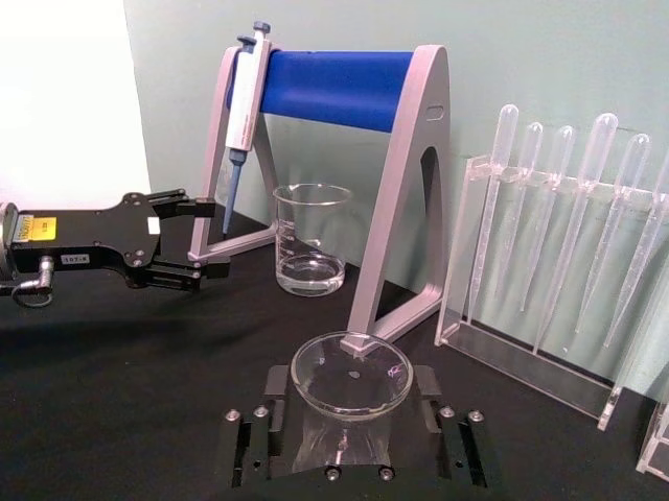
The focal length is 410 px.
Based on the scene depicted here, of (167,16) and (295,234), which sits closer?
(295,234)

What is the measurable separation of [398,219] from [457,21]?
0.206 meters

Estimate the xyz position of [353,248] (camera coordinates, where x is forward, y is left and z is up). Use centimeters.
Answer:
(57.3, -3.0, 0.3)

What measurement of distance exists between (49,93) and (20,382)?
2.392 ft

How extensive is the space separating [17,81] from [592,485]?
106.2 centimetres

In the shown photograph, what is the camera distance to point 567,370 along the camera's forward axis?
37.0cm

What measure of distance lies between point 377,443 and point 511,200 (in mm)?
316

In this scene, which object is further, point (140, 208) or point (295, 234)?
point (295, 234)

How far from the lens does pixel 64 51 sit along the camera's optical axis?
824 millimetres

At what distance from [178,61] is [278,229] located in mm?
504

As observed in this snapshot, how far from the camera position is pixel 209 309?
45.1 centimetres

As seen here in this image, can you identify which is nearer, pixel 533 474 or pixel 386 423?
pixel 386 423

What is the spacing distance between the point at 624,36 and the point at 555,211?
0.463 feet

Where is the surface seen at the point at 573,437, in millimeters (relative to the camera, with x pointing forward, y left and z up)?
(311, -184, -143)

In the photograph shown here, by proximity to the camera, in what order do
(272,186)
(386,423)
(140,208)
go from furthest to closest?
(272,186), (140,208), (386,423)

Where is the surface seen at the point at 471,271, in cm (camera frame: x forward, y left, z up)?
(40.7, -13.8, -2.1)

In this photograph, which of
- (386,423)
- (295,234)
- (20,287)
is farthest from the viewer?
(295,234)

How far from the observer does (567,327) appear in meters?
0.387

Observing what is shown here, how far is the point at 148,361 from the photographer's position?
367mm

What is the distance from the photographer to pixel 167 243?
613 millimetres

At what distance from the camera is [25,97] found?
2.653ft

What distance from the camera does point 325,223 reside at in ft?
1.489

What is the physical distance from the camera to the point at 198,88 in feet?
2.463
